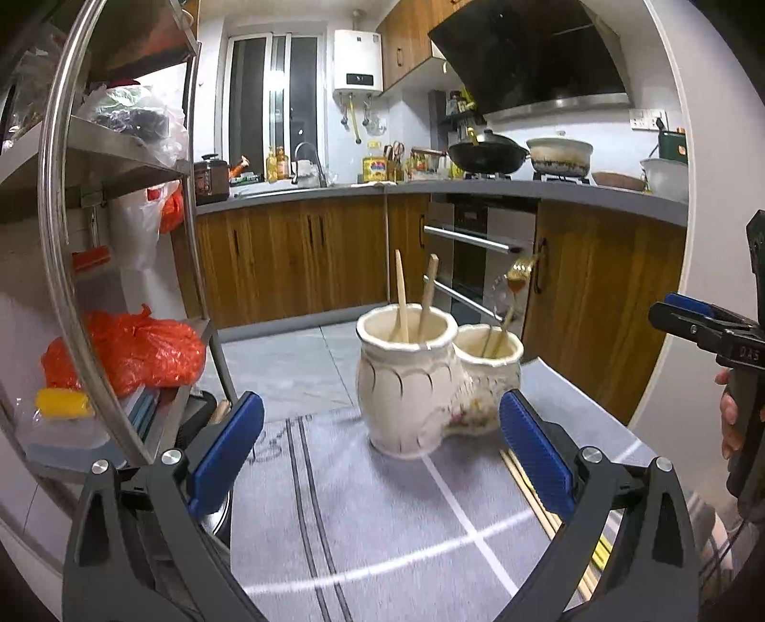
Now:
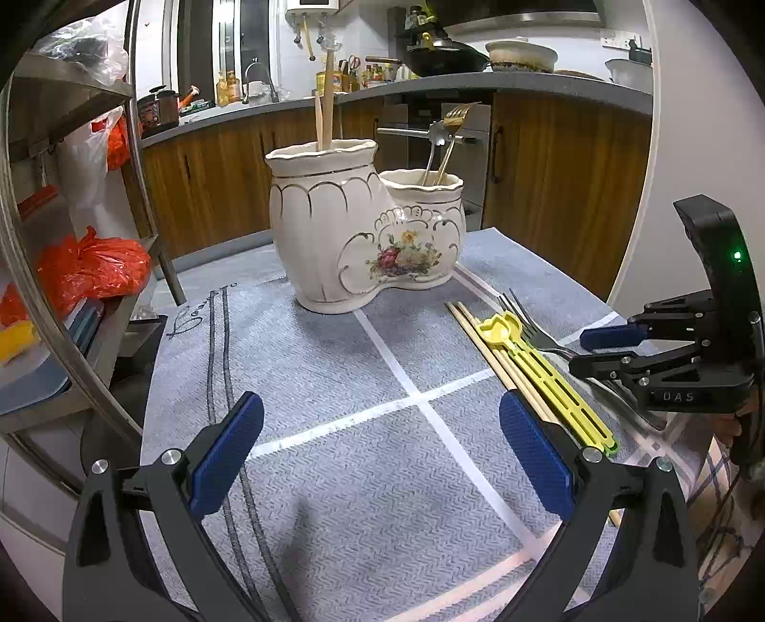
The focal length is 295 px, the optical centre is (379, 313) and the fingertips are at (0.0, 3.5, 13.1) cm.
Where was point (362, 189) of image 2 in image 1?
[445, 374]
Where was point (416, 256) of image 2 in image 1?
[479, 416]
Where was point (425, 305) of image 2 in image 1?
[482, 453]
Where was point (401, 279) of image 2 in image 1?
[463, 429]
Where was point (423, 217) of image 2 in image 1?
[489, 386]
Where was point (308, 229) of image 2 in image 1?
[398, 407]
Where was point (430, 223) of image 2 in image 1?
[494, 390]
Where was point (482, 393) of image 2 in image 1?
[522, 530]
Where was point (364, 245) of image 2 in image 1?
[441, 417]
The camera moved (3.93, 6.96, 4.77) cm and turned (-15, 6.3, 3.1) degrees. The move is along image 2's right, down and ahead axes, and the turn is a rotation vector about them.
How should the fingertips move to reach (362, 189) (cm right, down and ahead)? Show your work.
Same point in image 1: (445, 374)
Lens distortion: too large to triangulate
Estimated depth ≈ 19.0 cm
Right of the camera ≈ -1.2 cm
Down from the camera ≈ -8.5 cm
From the fingertips = (right, down, depth) − fingertips = (-1.2, -8.5, 19.0) − (0.0, 3.5, 13.1) = (-1.2, -12.0, 5.9) cm
Would the fingertips close on that exact spot? no
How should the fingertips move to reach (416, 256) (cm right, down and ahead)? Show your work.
Same point in image 1: (479, 416)
Lens distortion: too large to triangulate
Estimated depth ≈ 24.1 cm
Right of the camera = (x − centre x) × depth / focal length = (416 − 379) × 24.1 / 295 = 3.0 cm
Down from the camera = (y − centre y) × depth / focal length = (256 − 313) × 24.1 / 295 = -4.7 cm
From the fingertips = (right, down, depth) − fingertips = (3.0, -4.7, 24.1) − (0.0, 3.5, 13.1) = (3.0, -8.2, 11.0) cm
Would the fingertips close on that exact spot? no
